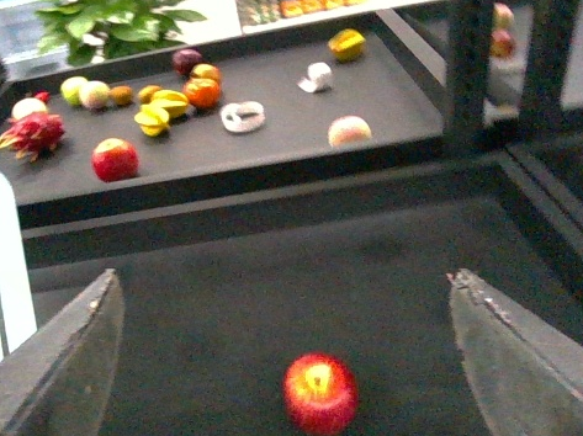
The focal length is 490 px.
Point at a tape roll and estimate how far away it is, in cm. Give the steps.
Pixel: (242, 118)
Endpoints: (220, 120), (265, 115)
Size in pixels = √((265 − 220)² + (120 − 115)²) = 45 px
Actual size ≈ 10.3 cm
Depth = focal length × actual size / size in pixels = 490 × 10.3 / 45 = 112.2 cm
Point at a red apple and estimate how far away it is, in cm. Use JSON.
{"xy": [321, 391], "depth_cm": 50.6}
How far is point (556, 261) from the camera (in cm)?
63.2
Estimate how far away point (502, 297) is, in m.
0.09
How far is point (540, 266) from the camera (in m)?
0.65
